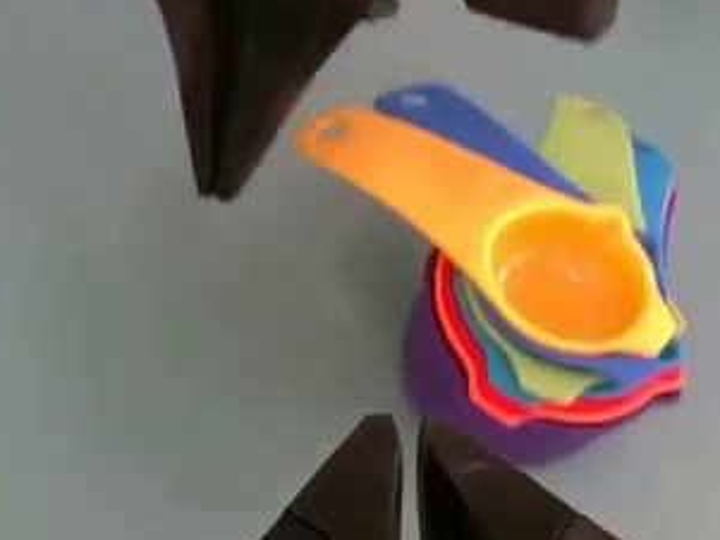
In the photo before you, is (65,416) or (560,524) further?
(65,416)

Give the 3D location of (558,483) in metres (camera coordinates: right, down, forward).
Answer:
(0.070, 0.075, 0.270)

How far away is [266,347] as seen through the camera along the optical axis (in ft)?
0.903

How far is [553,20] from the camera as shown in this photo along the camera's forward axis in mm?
180

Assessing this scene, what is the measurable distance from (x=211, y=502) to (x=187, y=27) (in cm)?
14.2

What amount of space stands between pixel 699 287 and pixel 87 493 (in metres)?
0.255

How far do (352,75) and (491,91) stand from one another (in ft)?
0.216

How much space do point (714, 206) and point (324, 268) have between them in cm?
18.7

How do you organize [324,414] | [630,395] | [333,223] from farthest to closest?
1. [333,223]
2. [324,414]
3. [630,395]

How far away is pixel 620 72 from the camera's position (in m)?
0.397

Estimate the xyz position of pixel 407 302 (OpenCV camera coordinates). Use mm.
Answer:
(18, 13, 298)

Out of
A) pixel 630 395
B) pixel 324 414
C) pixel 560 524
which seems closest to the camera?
pixel 560 524

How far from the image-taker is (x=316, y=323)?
285 mm

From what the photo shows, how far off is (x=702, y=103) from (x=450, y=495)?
14.56 inches

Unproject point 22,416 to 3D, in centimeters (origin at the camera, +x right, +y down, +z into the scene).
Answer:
(-10.8, 4.7, 24.4)

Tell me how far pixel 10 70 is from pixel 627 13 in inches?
12.13

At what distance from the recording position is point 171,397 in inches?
10.16

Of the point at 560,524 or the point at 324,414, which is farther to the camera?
the point at 324,414

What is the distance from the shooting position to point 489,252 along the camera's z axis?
0.227 meters

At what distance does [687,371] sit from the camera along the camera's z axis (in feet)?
1.008

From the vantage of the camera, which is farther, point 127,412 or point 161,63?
point 161,63

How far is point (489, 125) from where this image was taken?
10.05 inches

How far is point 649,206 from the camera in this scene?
254 mm
